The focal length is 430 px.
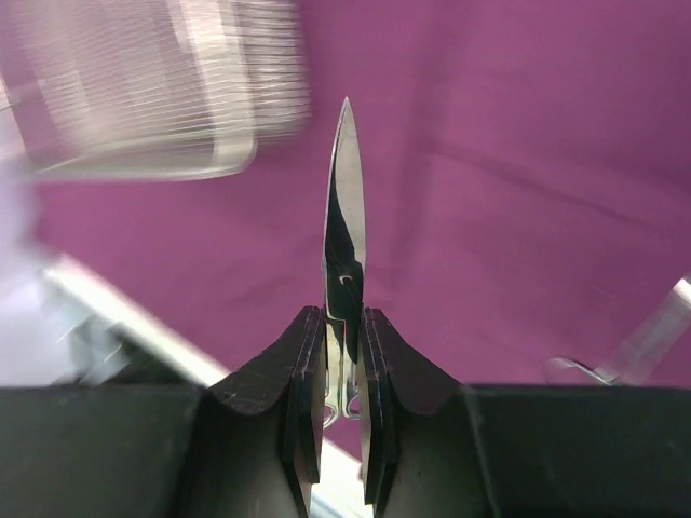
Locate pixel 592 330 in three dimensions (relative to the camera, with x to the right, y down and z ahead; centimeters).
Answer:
(13.5, 4.0, 22.8)

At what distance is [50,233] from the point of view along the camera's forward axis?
57.7 cm

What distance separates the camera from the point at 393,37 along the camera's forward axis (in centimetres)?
22.6

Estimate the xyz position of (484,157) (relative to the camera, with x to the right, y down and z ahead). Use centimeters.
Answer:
(7.5, -5.3, 22.5)

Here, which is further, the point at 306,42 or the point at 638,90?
the point at 306,42

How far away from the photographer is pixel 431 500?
0.144 ft

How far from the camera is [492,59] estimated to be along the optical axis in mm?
205

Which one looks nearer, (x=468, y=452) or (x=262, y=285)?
(x=468, y=452)

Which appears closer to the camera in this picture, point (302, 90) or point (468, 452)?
point (468, 452)

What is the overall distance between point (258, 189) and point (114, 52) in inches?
7.04

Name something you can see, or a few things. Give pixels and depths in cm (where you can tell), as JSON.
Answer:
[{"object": "tray", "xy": [163, 97], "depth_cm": 34.3}, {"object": "blades", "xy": [346, 217]}, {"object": "laid-out instrument", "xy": [647, 344], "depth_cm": 21.6}]

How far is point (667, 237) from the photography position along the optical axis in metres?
0.194

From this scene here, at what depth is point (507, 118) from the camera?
212mm

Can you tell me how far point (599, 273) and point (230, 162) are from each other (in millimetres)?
209

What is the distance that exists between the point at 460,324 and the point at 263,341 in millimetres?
198

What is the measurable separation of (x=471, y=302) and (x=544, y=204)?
7.6 centimetres

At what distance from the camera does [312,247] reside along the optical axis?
318 millimetres

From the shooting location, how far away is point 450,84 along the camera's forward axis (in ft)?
0.721
